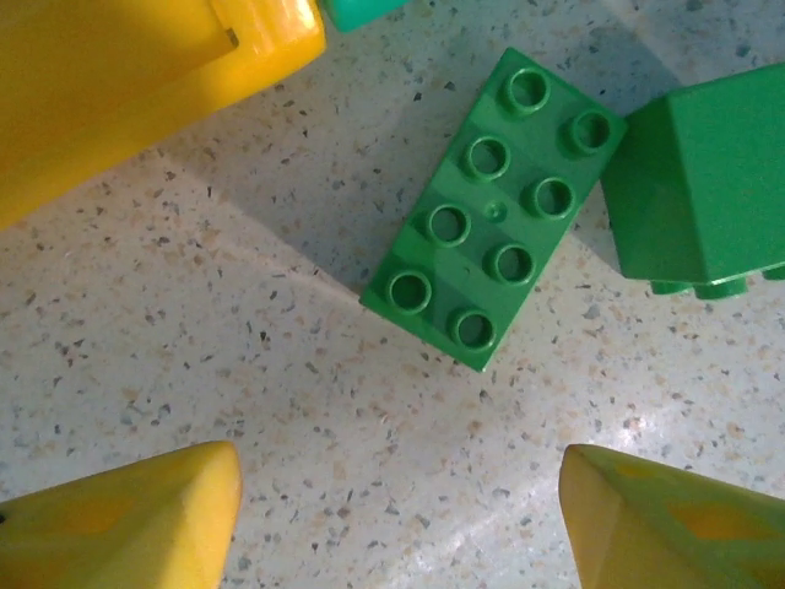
the cube-like block @ (705, 196) vertical alignment error from the gripper's centerline, hand camera: 4.8 cm up
the cube-like block @ (705, 196) approach depth from fingertips: 2.4 cm
lateral correction for the cube-like block @ (705, 196): right
